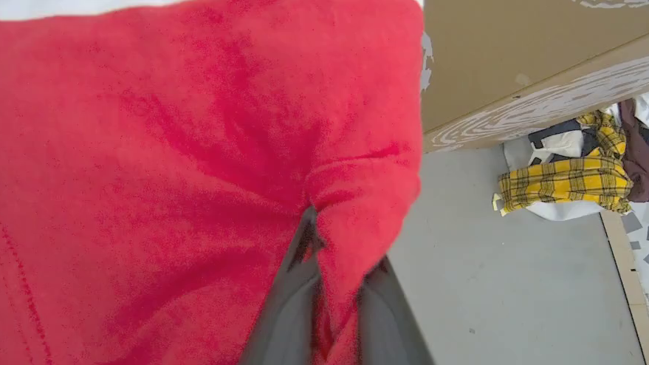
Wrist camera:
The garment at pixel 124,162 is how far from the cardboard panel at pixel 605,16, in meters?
Between the cardboard panel at pixel 605,16 and the garment at pixel 124,162, the distance is 0.597 m.
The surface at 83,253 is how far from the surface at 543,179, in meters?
The straight-line distance between the surface at 543,179 and the surface at 83,253 is 1.061 m.
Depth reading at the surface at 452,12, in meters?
The depth of the surface at 452,12 is 0.634 m.
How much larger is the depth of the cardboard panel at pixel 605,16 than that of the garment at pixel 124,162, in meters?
Relative to the camera, the cardboard panel at pixel 605,16 is deeper than the garment at pixel 124,162 by 0.353 m.
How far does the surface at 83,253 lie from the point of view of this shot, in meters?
The image puts the surface at 83,253 at a depth of 0.104 m.
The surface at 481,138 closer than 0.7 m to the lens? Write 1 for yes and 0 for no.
0
